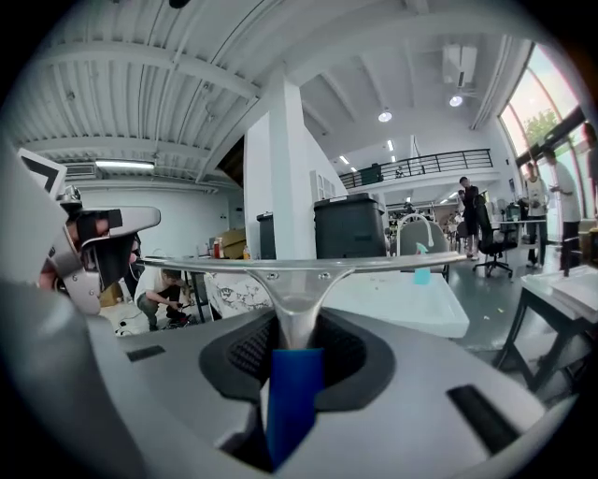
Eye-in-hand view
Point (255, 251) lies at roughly 1.73 m from the camera.
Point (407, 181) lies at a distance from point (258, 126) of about 5.28 m.
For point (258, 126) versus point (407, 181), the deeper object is point (407, 181).
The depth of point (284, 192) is 0.95 m.
